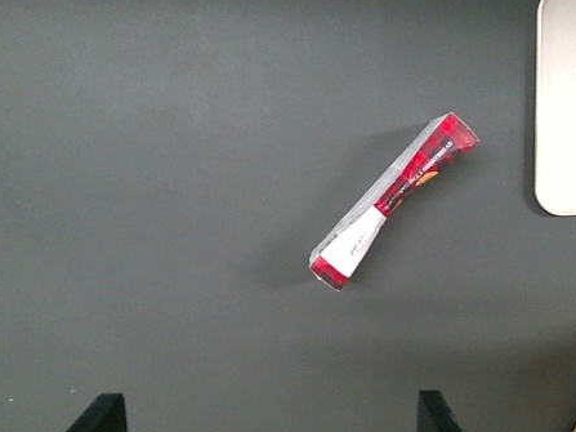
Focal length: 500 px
[request] How much distance separates the camera from the red cookie box at (x=393, y=201)? Tell me briefly.
[reply] 49.1 cm or so.
[request] How far away from the viewer does the spot at pixel (x=405, y=168) sit? Tell me briefly.
[reply] 49.9 cm from the camera.
[request] Kindly provide the distance between the tray at (x=559, y=114) and the red cookie box at (x=393, y=201). Tell me briefly.
[reply] About 25.5 cm, straight-line.
